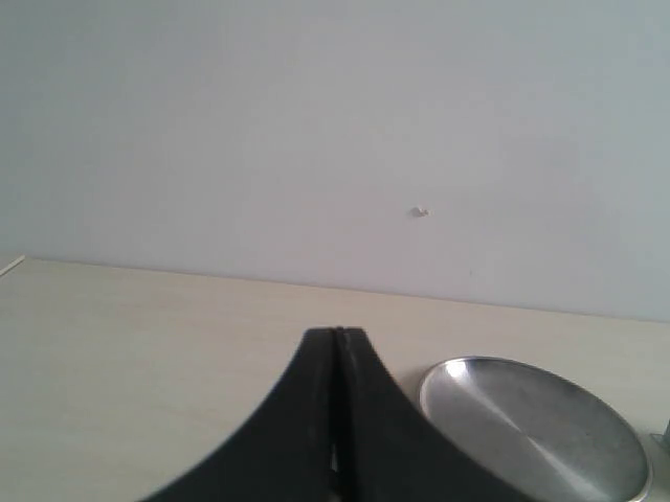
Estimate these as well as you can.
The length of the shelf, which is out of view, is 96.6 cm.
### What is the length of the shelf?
96.6 cm

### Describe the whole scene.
A pale, wood-like surface stretches out in front of a plain light grey wall. A shiny round metal dish sits on the right side, partly behind the dark gripper at the bottom of the view. Most of the left side of the surface is empty.

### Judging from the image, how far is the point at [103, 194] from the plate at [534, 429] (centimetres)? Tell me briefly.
I'd say 56.0 centimeters.

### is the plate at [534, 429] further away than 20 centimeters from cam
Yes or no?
Yes

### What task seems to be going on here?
It isn't clear, but the gripper may be about to handle something on or near the surface.

